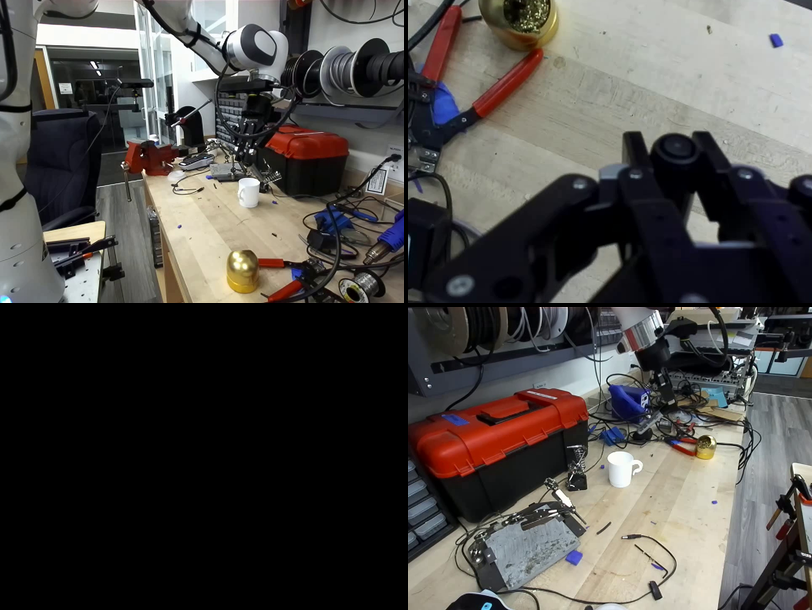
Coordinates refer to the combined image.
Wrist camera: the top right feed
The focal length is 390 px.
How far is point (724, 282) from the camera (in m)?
0.084
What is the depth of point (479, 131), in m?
0.382
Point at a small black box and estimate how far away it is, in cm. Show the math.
Pixel: (420, 229)
Endpoints: (413, 288), (425, 201)
Span in pixels = √((425 − 413)² + (288 − 201)²) = 88 px
True span ≈ 7.4 cm
Distance from the camera = focal length × true span / span in pixels = 390 × 7.4 / 88 = 32.8 cm
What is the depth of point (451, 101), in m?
0.385
